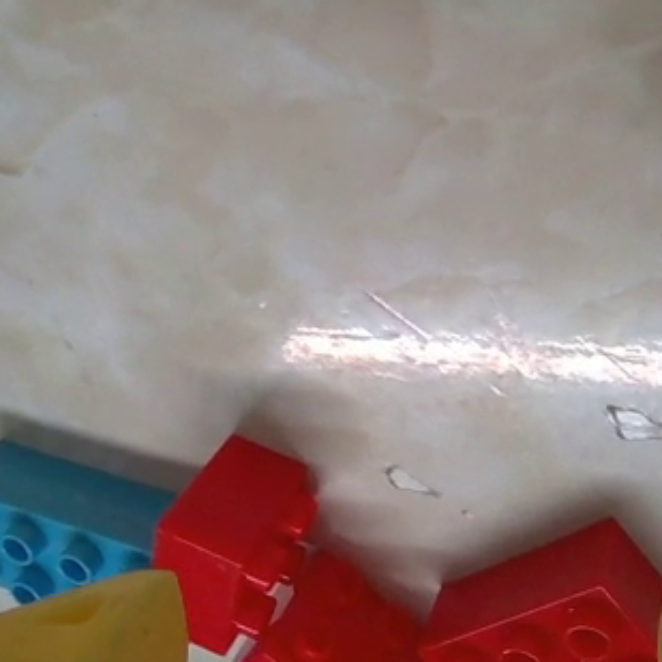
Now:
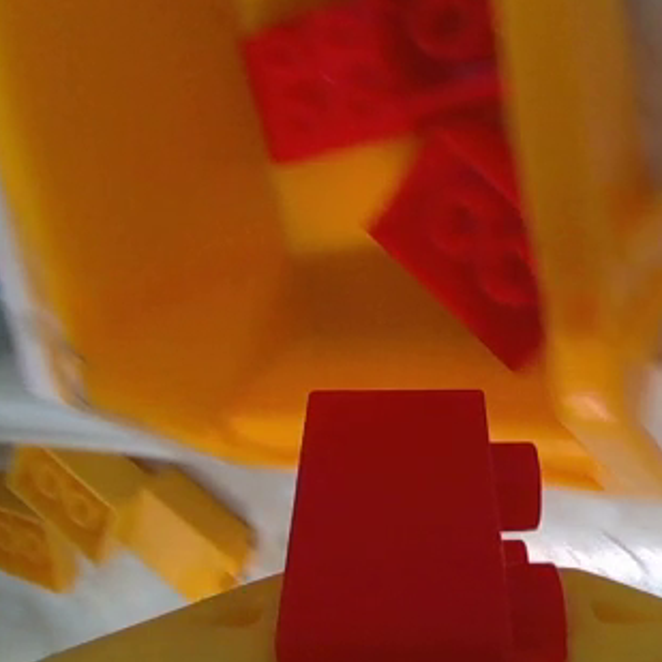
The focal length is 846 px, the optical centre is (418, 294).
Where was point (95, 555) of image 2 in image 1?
out of view
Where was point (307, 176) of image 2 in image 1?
out of view
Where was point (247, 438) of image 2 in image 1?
out of view
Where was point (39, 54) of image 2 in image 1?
out of view
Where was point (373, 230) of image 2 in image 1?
out of view
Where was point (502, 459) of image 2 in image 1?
on the gripper
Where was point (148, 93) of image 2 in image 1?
out of view
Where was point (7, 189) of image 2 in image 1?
out of view
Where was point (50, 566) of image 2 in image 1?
out of view
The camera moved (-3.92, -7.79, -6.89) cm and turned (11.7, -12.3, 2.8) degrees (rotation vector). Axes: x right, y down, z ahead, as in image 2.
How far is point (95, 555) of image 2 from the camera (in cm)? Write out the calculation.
Same point in image 1: out of view, so can't triangulate
Estimated depth ≈ 29.2 cm
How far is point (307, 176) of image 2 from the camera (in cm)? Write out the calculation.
Same point in image 1: out of view, so can't triangulate
Estimated depth ≈ 22.4 cm
